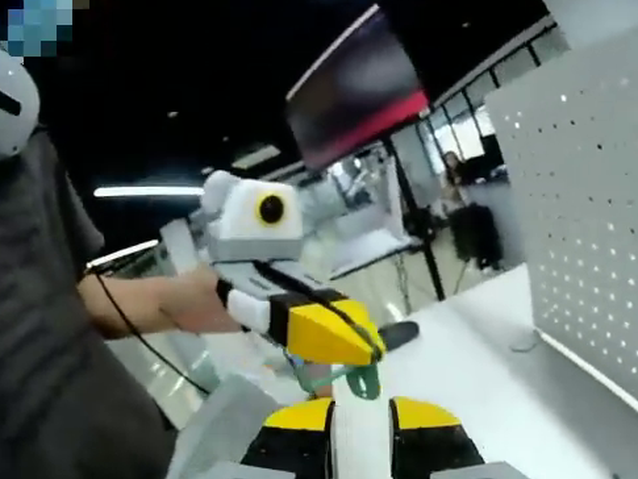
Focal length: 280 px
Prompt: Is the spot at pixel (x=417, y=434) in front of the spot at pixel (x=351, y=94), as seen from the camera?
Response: Yes

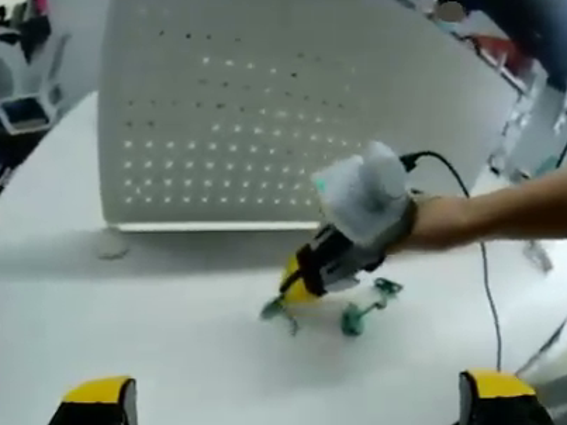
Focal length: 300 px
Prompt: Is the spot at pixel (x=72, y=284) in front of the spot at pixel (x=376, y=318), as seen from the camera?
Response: Yes

